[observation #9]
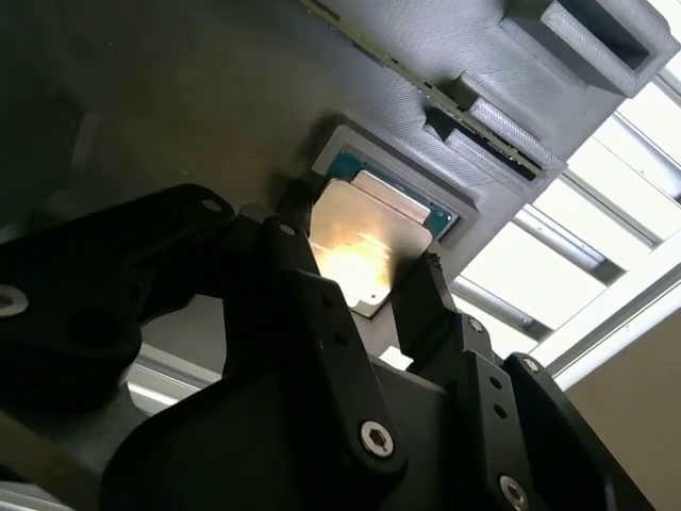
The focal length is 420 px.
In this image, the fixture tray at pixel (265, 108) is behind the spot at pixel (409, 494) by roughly 70 mm.
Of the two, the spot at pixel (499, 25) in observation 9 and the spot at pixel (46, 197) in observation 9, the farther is the spot at pixel (46, 197) in observation 9.
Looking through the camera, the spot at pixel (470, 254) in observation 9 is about 163 mm away.
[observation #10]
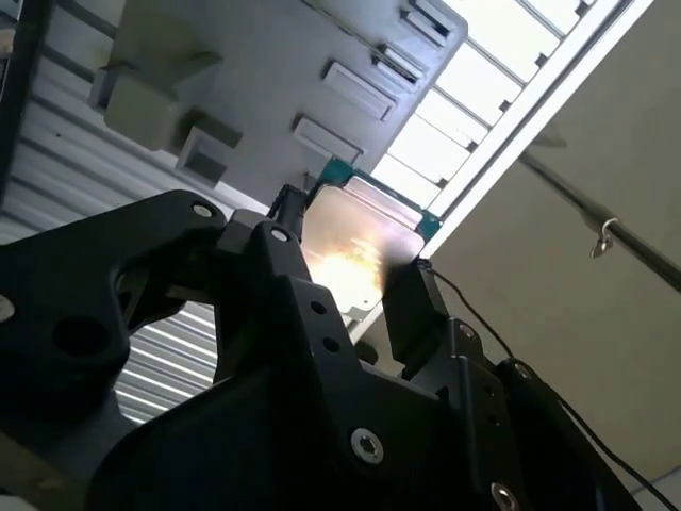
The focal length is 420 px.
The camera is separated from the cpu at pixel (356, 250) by 145 mm.
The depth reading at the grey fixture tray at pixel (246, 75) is 319 mm.
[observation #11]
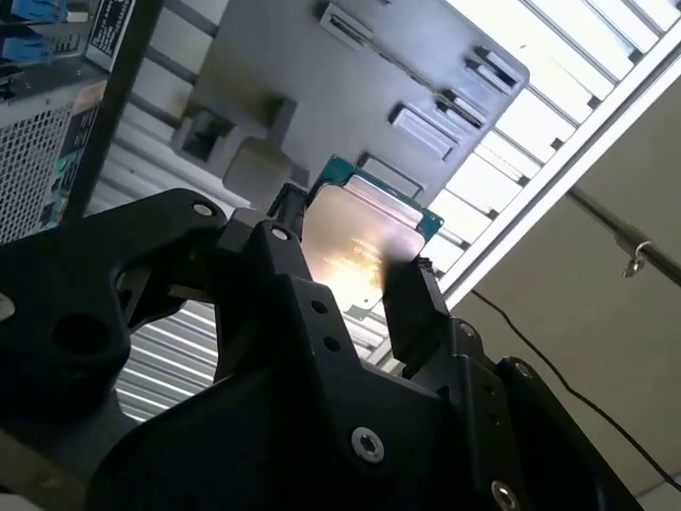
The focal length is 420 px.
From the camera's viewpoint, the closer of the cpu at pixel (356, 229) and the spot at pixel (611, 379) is the cpu at pixel (356, 229).
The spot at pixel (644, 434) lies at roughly 1931 mm from the camera.
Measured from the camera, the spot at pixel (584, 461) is 86 mm away.
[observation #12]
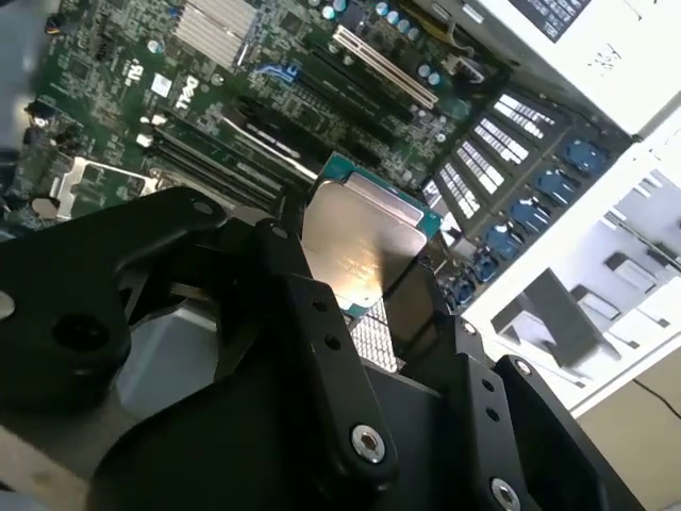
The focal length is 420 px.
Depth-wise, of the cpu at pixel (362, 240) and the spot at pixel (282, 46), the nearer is the cpu at pixel (362, 240).
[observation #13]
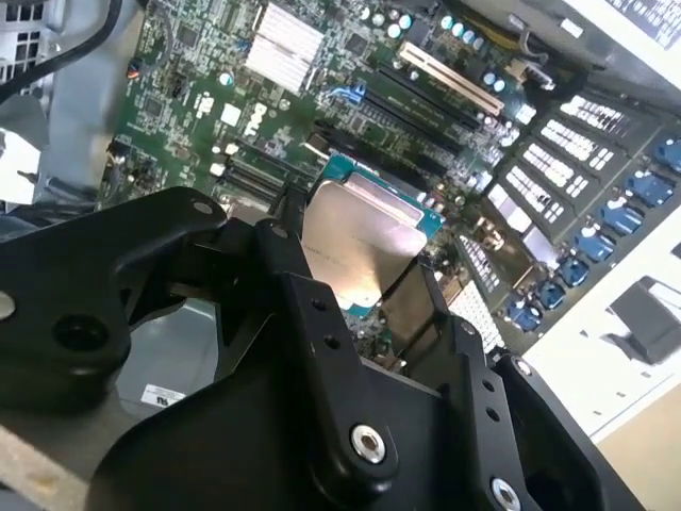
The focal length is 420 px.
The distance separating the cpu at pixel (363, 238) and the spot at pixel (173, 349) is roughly 280 mm.
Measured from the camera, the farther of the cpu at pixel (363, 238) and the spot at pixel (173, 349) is the spot at pixel (173, 349).
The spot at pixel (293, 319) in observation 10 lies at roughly 80 mm from the camera.
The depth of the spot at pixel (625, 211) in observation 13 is 231 mm.
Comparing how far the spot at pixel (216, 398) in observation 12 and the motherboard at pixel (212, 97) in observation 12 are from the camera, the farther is the motherboard at pixel (212, 97) in observation 12.
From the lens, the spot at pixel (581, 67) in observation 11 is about 328 mm away.
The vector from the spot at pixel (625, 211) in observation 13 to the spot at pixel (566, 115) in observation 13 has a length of 101 mm.
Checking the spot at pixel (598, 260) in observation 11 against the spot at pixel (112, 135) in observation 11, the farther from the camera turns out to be the spot at pixel (598, 260) in observation 11.
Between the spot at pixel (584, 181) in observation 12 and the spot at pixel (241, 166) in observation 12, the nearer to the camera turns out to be the spot at pixel (584, 181) in observation 12.
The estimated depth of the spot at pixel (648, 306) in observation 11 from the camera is 1510 mm.
